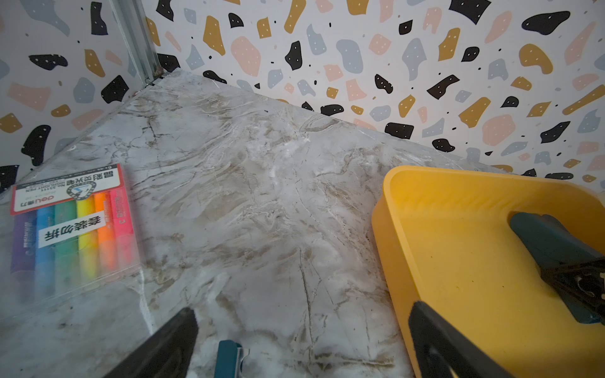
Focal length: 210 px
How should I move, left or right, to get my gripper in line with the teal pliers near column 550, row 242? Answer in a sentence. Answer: To reach the teal pliers near column 550, row 242, the hand has to go right.
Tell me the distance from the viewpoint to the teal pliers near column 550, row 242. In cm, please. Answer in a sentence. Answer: From the lens, the teal pliers near column 550, row 242 is about 28.3 cm away.
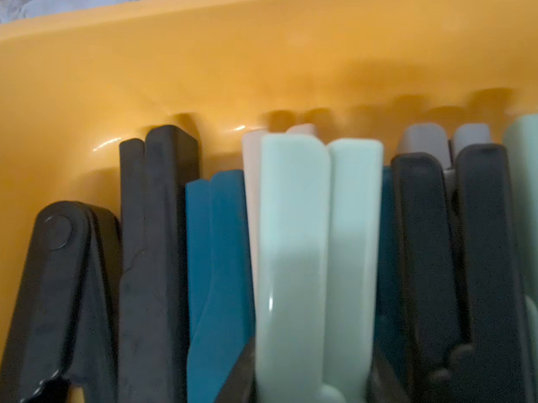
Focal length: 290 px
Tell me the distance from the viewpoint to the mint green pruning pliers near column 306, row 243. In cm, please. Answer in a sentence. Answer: From the lens, the mint green pruning pliers near column 306, row 243 is about 6.9 cm away.
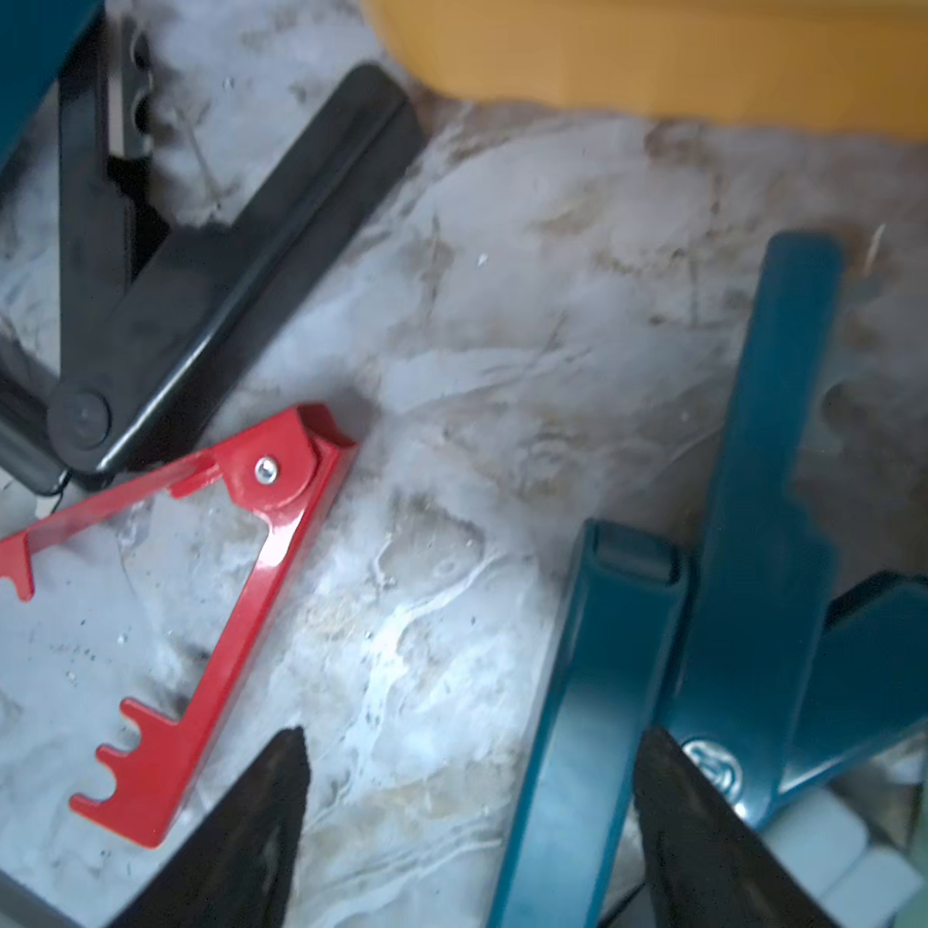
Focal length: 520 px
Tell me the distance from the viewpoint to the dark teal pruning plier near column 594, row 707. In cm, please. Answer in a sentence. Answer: From the lens, the dark teal pruning plier near column 594, row 707 is about 12.9 cm away.
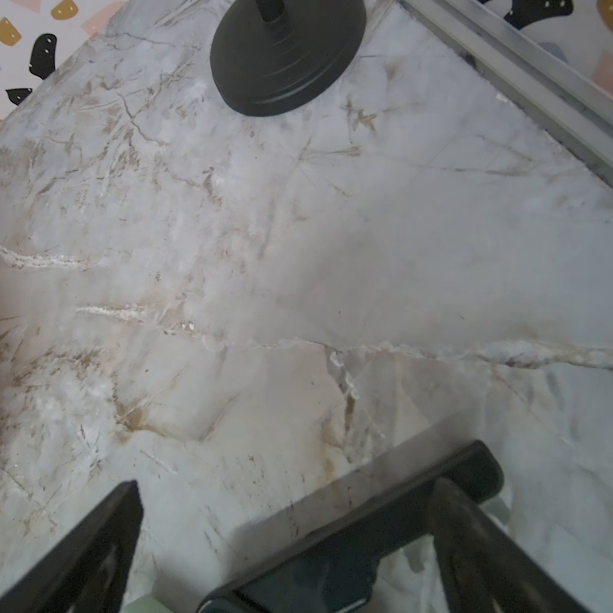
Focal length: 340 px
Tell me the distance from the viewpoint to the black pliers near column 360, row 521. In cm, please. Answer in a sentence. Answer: From the lens, the black pliers near column 360, row 521 is about 13.5 cm away.
